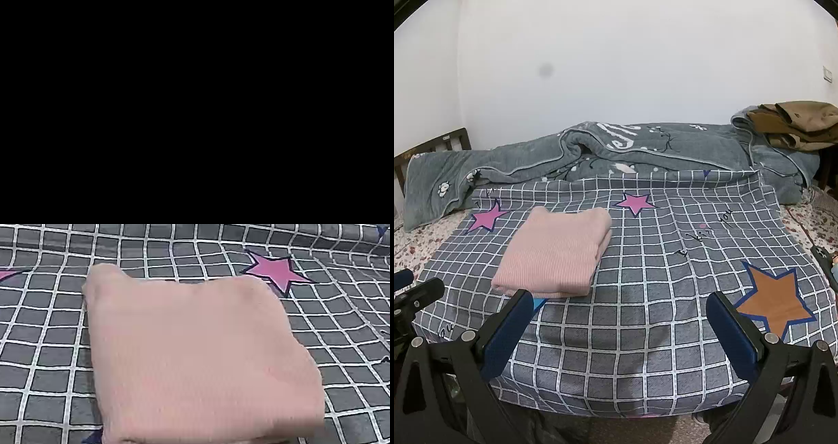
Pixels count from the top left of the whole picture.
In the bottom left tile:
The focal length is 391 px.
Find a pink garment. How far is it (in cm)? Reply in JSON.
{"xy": [202, 366], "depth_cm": 32.3}
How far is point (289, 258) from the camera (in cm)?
64.5
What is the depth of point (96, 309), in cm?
40.3
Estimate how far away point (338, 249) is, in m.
0.652
